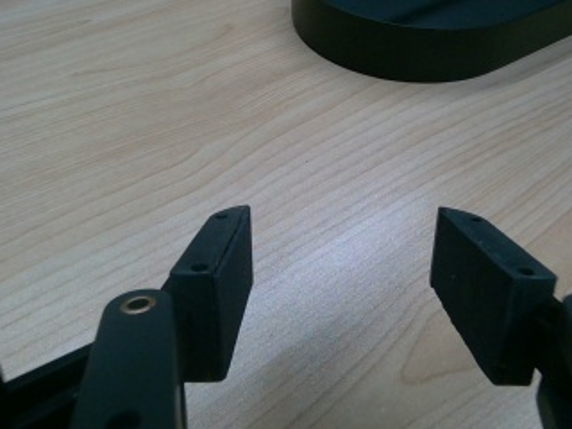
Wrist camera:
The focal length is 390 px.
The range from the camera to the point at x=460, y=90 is 20.2 centimeters.
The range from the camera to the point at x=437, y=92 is 20.1 centimeters.
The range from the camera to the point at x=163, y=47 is 23.3 centimeters.
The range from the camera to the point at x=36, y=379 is 6.3 centimeters.
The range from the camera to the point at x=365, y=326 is 13.0 centimeters.
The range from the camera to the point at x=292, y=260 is 14.6 centimeters.
